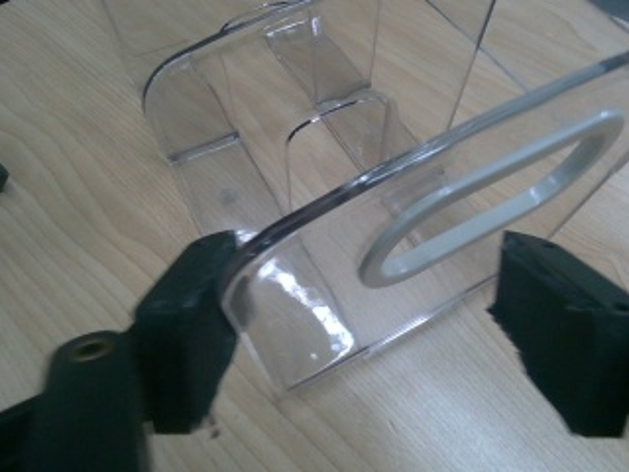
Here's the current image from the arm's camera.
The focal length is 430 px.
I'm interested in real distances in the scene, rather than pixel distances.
How long would a straight line from the spot at pixel <539, 24> to the spot at pixel <549, 421> be? Answer: 28.9cm
How far away does the spot at pixel <309, 154> sit from the point where this was shot? Answer: 26.6cm
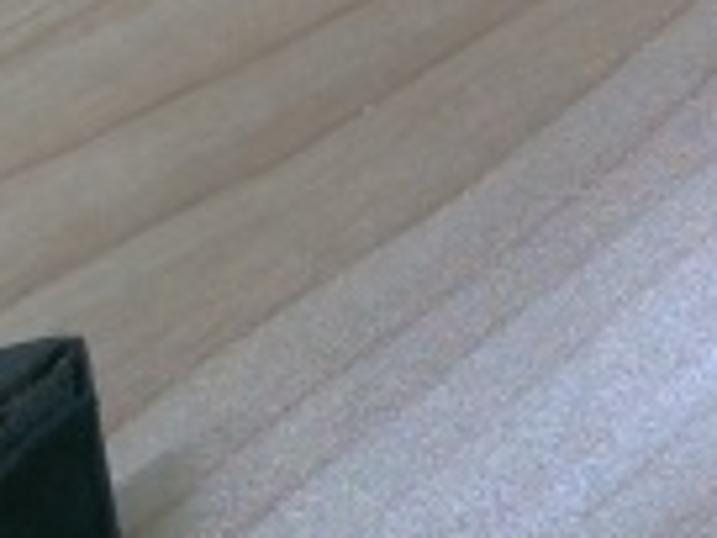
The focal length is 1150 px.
How long would a straight line from the spot at pixel <113, 108> to the spot at pixel <76, 239> be? Answer: 1.5cm
How far away does the spot at pixel <139, 356> sit from the point where this was shot? Answer: 11.1cm
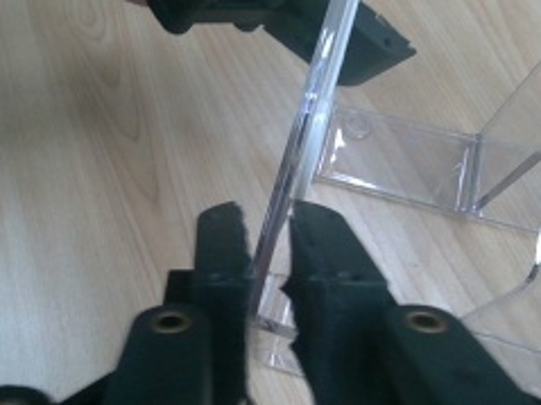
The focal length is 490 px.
How long would a straight line from the spot at pixel <401, 21> to the spot at pixel <62, 281> be? Answer: 24.1cm
How far away does the spot at pixel <474, 23> sit from the point where this was shot? Answer: 30.2cm
